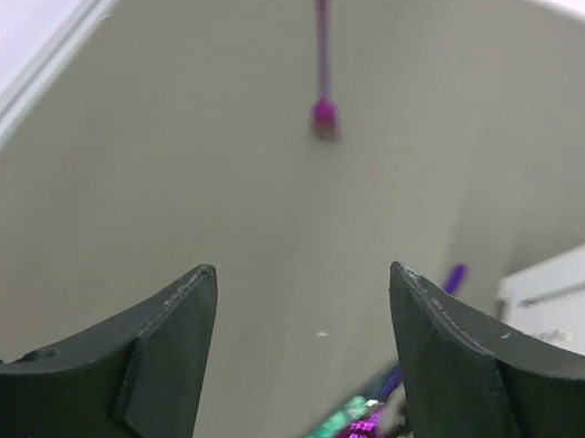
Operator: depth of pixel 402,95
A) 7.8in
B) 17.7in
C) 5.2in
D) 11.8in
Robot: B
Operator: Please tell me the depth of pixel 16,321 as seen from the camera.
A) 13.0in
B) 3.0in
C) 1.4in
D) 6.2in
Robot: A
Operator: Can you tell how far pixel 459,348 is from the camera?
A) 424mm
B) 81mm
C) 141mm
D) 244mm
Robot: B
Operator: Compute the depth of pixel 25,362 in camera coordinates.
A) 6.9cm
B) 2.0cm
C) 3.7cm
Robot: A
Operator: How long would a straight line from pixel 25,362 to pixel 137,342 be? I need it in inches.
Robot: 0.7in
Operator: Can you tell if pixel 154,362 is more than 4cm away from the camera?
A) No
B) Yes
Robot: B
